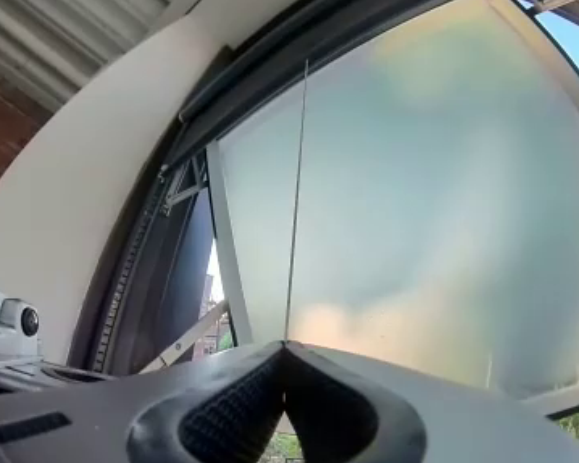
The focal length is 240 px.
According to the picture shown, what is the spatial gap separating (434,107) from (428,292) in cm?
32.9

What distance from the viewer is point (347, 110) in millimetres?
471

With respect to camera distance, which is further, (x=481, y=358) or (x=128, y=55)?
(x=128, y=55)

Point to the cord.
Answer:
(297,194)

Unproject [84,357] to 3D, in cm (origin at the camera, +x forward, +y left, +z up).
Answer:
(30.2, 33.1, -20.7)

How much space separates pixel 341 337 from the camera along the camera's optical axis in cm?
43.7

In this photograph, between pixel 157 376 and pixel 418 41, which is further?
pixel 418 41

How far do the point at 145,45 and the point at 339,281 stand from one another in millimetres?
948

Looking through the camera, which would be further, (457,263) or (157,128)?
(157,128)

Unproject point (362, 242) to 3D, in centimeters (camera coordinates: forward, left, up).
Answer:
(43.8, -13.3, -2.1)

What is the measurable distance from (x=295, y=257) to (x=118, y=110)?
589mm

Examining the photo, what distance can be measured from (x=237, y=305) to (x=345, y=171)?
0.384 m

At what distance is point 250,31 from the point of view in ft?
3.199

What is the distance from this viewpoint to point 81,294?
1.183ft

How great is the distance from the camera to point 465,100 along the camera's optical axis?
1.130 ft

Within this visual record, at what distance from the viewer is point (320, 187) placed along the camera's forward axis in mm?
494

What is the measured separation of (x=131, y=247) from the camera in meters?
0.408

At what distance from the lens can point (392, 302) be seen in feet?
1.297
